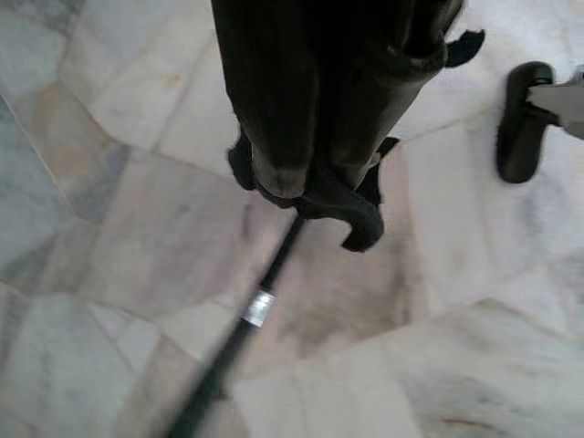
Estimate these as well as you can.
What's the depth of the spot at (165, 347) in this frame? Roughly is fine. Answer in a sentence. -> The depth is 656 mm.
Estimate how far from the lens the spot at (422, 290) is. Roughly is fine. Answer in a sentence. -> I'd say 609 mm.
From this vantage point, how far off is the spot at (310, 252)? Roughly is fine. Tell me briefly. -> Looks like 620 mm.
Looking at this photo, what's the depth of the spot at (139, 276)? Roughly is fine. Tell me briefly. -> 650 mm from the camera.
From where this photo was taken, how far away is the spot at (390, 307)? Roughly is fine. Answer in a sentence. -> That's 616 mm.
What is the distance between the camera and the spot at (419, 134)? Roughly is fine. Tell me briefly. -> Close to 589 mm.
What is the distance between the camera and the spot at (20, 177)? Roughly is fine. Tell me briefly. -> 657 mm or so.
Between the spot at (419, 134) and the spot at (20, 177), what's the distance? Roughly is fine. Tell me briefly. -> 703 mm or so.
